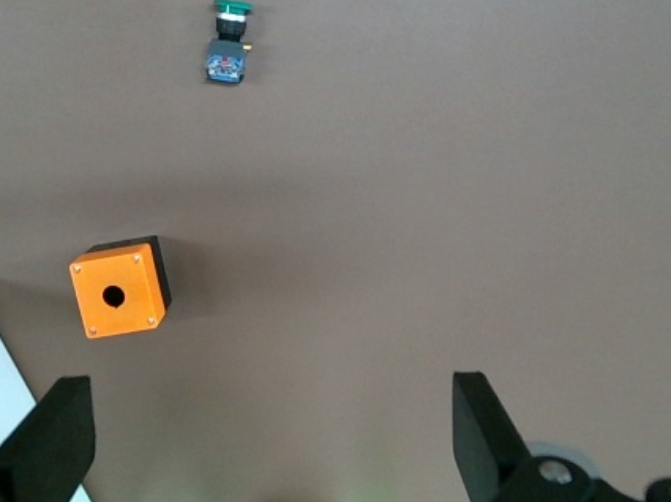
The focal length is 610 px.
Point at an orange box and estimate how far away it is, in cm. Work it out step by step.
Location: (122, 289)
Edges: (111, 243), (131, 331)
Size in the image = sqrt((131 - 111)**2 + (331 - 243)**2) = 90 px
Physical size ~ 8.8 cm
Distance = focal length * physical size / size in the image = 610 * 8.8 / 90 = 59.6 cm
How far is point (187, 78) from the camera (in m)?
0.615
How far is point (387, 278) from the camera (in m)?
0.645
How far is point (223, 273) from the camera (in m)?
0.646
